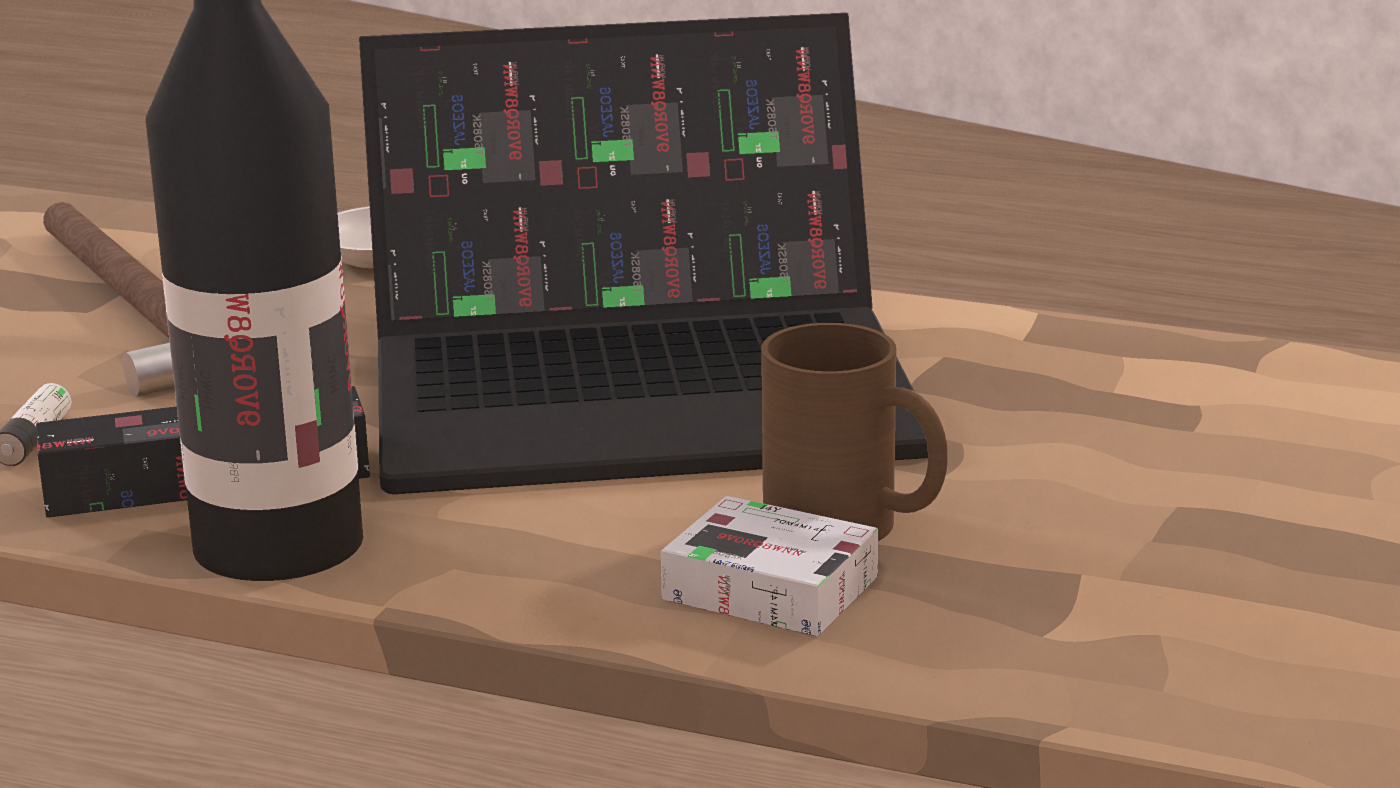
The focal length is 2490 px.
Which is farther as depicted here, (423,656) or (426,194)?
(426,194)

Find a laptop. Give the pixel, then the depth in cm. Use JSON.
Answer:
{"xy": [605, 242], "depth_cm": 154.7}

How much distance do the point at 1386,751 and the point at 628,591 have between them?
0.373 metres

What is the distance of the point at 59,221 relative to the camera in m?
1.708

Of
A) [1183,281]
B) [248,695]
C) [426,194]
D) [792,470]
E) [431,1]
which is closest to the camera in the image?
[792,470]

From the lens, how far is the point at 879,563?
1.264 metres

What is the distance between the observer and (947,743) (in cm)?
112.1

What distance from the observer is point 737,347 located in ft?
4.919

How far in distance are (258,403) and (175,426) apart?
0.140 meters

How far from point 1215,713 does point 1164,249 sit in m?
2.864

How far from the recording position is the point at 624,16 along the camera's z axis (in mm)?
4989

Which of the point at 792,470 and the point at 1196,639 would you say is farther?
the point at 792,470

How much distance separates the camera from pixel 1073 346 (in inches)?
60.06

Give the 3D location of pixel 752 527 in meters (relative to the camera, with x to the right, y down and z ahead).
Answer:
(0.026, 0.066, 1.241)

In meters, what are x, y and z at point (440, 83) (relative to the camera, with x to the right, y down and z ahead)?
(-0.161, -0.193, 1.548)

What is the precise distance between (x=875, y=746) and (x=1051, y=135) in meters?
3.424

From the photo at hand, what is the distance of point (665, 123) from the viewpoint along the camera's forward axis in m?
1.559

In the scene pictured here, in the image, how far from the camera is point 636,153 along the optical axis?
155.5cm

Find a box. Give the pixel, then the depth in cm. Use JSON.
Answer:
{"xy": [770, 565], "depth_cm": 120.3}
